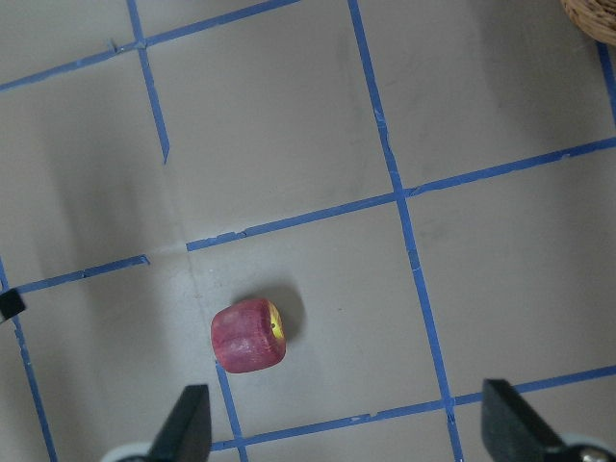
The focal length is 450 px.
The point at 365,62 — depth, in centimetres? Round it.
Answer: roughly 48 cm
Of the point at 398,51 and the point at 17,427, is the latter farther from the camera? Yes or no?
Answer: yes
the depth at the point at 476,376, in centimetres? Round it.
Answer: roughly 49 cm
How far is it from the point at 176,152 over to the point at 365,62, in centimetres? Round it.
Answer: roughly 23 cm
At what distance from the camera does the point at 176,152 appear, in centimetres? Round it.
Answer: roughly 51 cm
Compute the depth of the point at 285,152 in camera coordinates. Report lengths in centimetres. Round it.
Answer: roughly 50 cm
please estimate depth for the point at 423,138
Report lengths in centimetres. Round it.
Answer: roughly 48 cm
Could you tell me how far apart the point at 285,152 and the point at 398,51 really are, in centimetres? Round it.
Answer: roughly 16 cm
